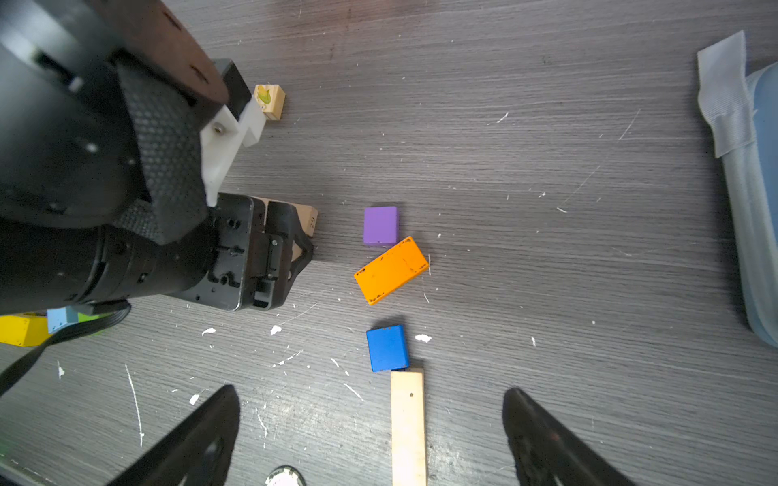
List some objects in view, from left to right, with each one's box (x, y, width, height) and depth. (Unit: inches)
1. long wooden block: [256, 197, 62, 64]; 9.9 in
2. orange block: [354, 237, 75, 68]; 8.9 in
3. purple cube: [363, 207, 36, 39]; 9.2 in
4. blue cube: [366, 325, 43, 47]; 8.5 in
5. yellow block: [390, 369, 37, 117]; 7.9 in

